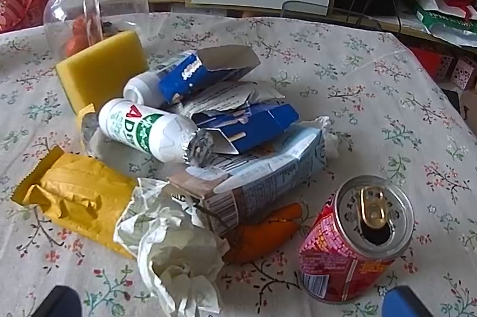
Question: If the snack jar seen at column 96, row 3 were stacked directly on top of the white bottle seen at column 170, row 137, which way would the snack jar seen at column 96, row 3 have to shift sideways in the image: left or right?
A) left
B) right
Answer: B) right

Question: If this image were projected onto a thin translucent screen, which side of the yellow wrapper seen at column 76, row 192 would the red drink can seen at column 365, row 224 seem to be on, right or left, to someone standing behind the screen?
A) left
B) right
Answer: A) left

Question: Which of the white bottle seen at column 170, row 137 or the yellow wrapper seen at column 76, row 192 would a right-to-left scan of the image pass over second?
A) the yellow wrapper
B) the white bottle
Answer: A) the yellow wrapper

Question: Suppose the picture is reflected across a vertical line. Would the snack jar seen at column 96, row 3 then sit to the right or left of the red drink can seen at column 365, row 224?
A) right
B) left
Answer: A) right

